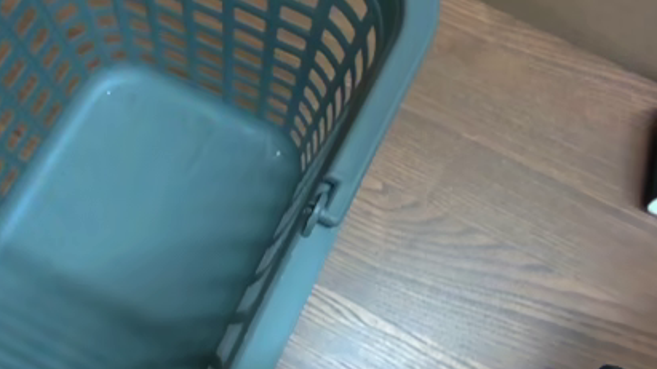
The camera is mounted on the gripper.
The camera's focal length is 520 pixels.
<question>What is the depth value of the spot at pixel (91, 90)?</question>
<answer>18.6 inches</answer>
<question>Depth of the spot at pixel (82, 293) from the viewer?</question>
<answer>16.8 inches</answer>
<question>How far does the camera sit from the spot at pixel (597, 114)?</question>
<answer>23.5 inches</answer>
